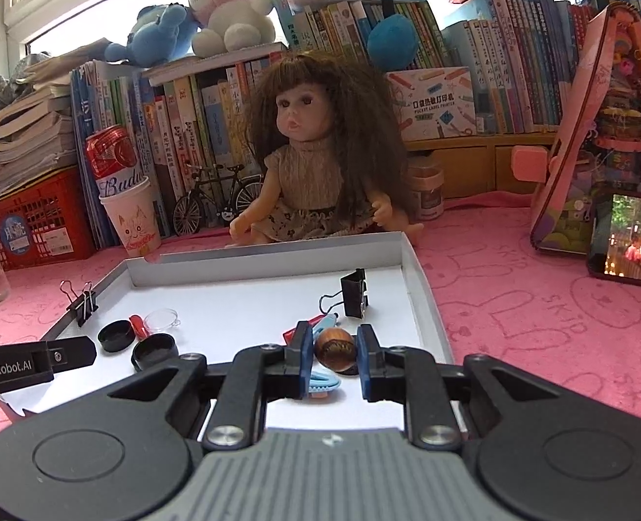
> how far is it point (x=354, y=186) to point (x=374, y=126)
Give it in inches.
Around 2.8 inches.
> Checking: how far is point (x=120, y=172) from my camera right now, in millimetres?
Depth: 416 millimetres.
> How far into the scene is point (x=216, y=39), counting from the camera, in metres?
The camera is 0.457 metres from point (x=216, y=39).
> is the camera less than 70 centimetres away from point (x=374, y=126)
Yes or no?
yes
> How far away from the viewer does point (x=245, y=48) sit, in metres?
Roughly 0.447 metres from the viewpoint.
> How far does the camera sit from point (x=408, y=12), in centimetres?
Roughly 42.2 centimetres.
